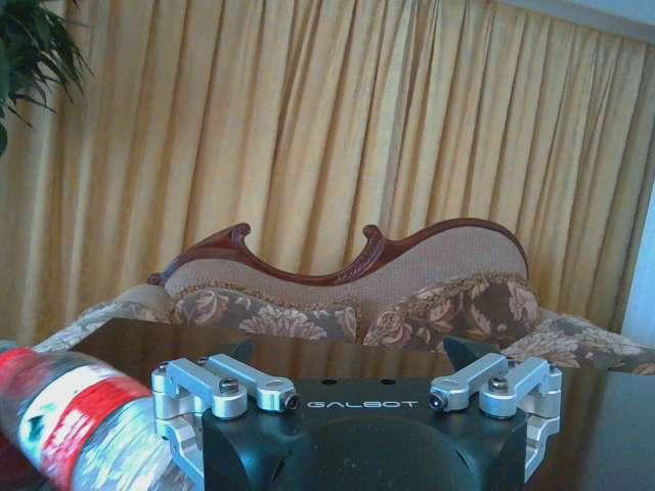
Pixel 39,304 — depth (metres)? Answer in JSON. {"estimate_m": 2.05}
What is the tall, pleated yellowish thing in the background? It is a curtain.
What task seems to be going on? Possibly picking up items from a table
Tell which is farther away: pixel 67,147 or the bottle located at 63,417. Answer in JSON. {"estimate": "pixel 67,147"}
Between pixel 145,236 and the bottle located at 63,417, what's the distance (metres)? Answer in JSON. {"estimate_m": 2.11}
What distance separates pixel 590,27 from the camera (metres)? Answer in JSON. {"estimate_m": 2.46}
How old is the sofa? I can't tell the sofa's age from this photo.
